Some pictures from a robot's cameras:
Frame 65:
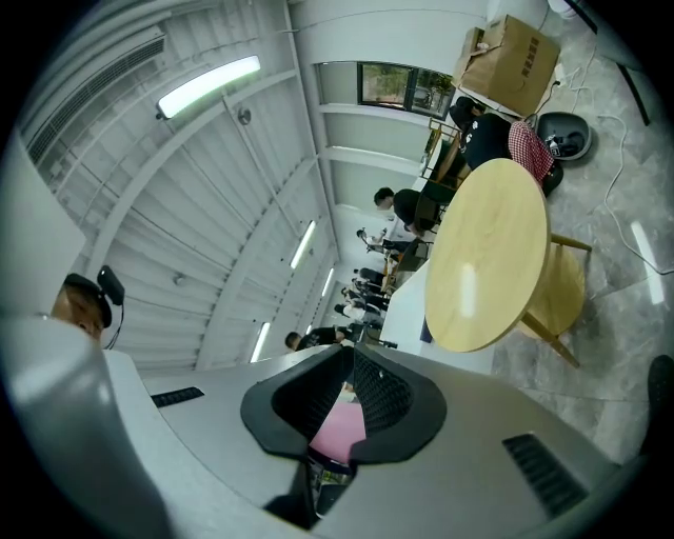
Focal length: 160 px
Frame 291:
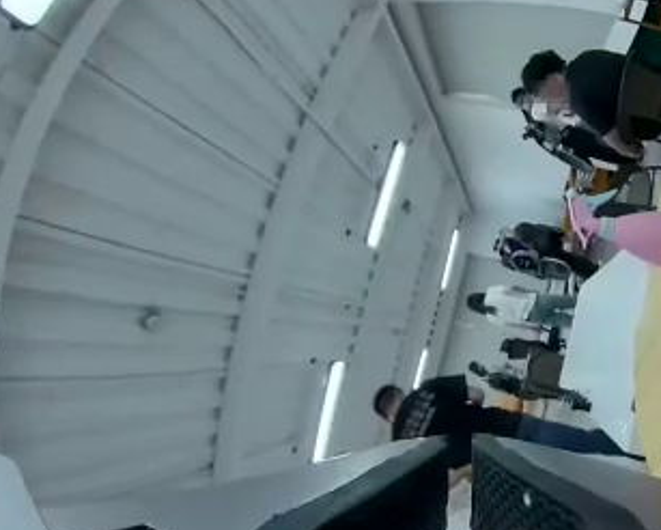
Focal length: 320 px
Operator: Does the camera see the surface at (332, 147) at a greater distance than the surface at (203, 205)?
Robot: yes
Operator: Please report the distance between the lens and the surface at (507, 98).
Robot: 3.28 meters
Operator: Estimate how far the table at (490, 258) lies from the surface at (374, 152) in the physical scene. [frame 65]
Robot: 3.24 meters
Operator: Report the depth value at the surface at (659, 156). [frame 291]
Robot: 1.56 meters
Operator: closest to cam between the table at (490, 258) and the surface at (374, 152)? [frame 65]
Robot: the table at (490, 258)
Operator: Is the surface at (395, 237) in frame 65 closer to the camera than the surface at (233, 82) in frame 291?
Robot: no
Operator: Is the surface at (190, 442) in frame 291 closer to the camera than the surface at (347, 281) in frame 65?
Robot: yes
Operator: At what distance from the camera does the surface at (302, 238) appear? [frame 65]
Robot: 3.13 meters
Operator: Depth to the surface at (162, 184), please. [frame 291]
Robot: 1.81 meters
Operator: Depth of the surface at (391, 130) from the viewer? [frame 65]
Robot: 2.14 meters
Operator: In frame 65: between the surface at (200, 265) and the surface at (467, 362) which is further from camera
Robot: the surface at (200, 265)
